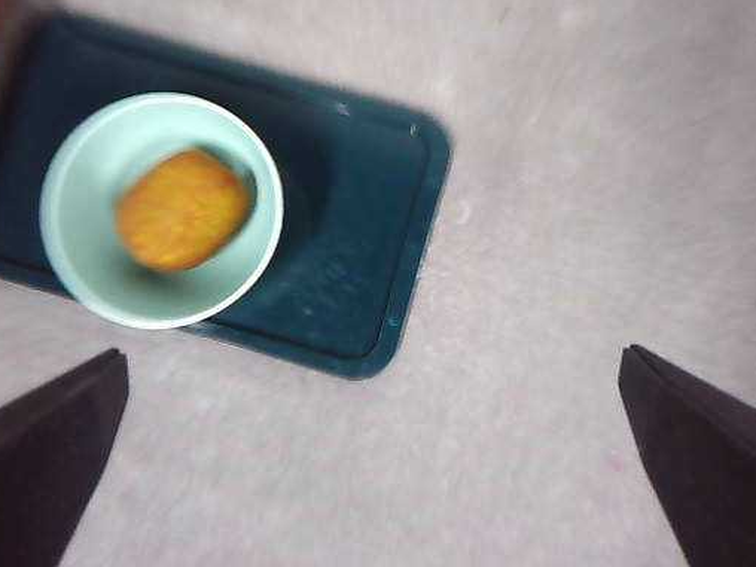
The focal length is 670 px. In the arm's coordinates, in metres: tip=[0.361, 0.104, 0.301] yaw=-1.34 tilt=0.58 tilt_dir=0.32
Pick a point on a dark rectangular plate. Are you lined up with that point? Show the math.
Dark rectangular plate: pixel (363, 161)
Going straight down, the gripper lands at: (398, 354)
Offset right in the picture ~ -0.022 m
Offset up in the picture ~ 0.114 m
Picture right, in the arm's axes = (cos(yaw), sin(yaw)) = (cos(-1.34), sin(-1.34)) = (0.229, -0.973)
Picture up, in the arm's axes = (-sin(yaw), cos(yaw)) = (0.973, 0.229)
Move = offset right * picture right + offset up * picture up = -0.022 * (0.229, -0.973) + 0.114 * (0.973, 0.229) = (0.106, 0.048) m
Goal = tip + move = (0.361, 0.104) + (0.106, 0.048) = (0.467, 0.152) m
Distance to move = sqrt(0.106**2 + 0.048**2) = 0.116 m
Lined up (within 0.02 m)? 0.116 >= 0.02, so no
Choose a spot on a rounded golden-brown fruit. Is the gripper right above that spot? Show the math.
Rounded golden-brown fruit: pixel (188, 206)
Going straight down, the gripper lands at: (398, 354)
Offset right in the picture ~ -0.110 m
Offset up in the picture ~ 0.076 m
Picture right, in the arm's axes = (cos(yaw), sin(yaw)) = (cos(-1.34), sin(-1.34)) = (0.229, -0.973)
Picture up, in the arm's axes = (-sin(yaw), cos(yaw)) = (0.973, 0.229)
Move = offset right * picture right + offset up * picture up = -0.110 * (0.229, -0.973) + 0.076 * (0.973, 0.229) = (0.049, 0.124) m
Goal = tip + move = (0.361, 0.104) + (0.049, 0.124) = (0.410, 0.228) m
Distance to move = sqrt(0.049**2 + 0.124**2) = 0.133 m
Lined up (within 0.02 m)? 0.133 >= 0.02, so no
